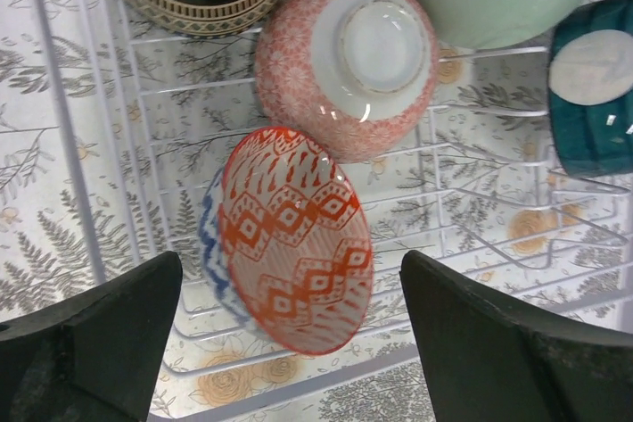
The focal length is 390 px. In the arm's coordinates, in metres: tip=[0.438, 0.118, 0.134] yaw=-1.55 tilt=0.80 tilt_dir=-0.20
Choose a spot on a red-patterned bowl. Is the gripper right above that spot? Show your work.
Red-patterned bowl: pixel (295, 235)
Where the gripper would land: (277, 246)
Offset right in the image ~ 0.009 m
Offset up in the image ~ 0.005 m
Image right, in the arm's axes = (cos(yaw), sin(yaw)) = (cos(-1.55), sin(-1.55)) = (0.021, -1.000)
Image up, in the arm's axes = (-sin(yaw), cos(yaw)) = (1.000, 0.021)
Move = offset right * image right + offset up * image up = 0.009 * (0.021, -1.000) + 0.005 * (1.000, 0.021) = (0.005, -0.009) m
Goal = tip + move = (0.438, 0.118) + (0.005, -0.009) = (0.443, 0.109) m
Length of the move = sqrt(0.005**2 + (-0.009)**2) = 0.010 m
Lined up (within 0.02 m)? 0.010 < 0.02, so yes
